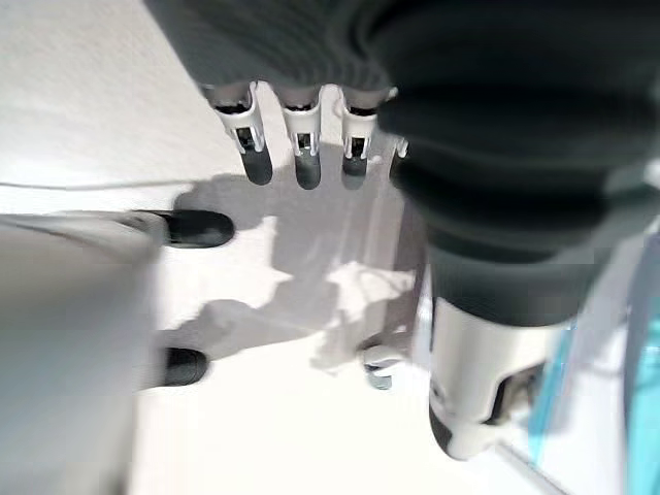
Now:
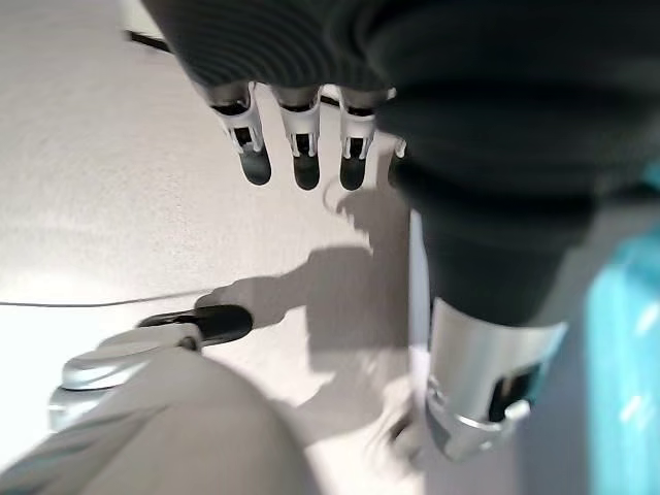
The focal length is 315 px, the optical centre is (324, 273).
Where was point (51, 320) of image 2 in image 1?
[30, 206]
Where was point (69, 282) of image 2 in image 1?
[45, 168]
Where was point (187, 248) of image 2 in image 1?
[168, 144]
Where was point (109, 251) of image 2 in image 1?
[85, 139]
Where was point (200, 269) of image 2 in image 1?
[183, 170]
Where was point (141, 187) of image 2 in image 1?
[116, 68]
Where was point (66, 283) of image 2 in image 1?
[42, 169]
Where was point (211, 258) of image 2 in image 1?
[195, 159]
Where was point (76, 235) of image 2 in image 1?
[48, 118]
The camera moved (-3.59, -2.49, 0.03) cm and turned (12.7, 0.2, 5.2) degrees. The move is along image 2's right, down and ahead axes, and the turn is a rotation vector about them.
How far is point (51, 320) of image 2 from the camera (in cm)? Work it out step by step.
Match in image 1: (30, 206)
Lens distortion: small
Without the rotation = (30, 206) rotated by (-12.7, -0.2, -5.2) degrees = (30, 303)
Shift in x = 30 - 51 = -21 px
Pixels from centre = 30 - 324 = -294 px
Depth = (focal length * move right - pixels from centre * move ahead) / shift = (315 * (-3.59) - (-294) * 0.03) / (-21) = (-1130.85 - (-8.82)) / (-21) = -1122.03 / (-21) = 53.4 cm
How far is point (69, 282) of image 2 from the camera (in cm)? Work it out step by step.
Match in image 1: (45, 168)
Lens distortion: small
Without the rotation = (45, 168) rotated by (-12.7, -0.2, -5.2) degrees = (49, 265)
Shift in x = 49 - 69 = -20 px
Pixels from centre = 49 - 324 = -275 px
Depth = (focal length * move right - pixels from centre * move ahead) / shift = (315 * (-3.59) - (-275) * 0.03) / (-20) = (-1130.85 - (-8.25)) / (-20) = -1122.6 / (-20) = 56.1 cm
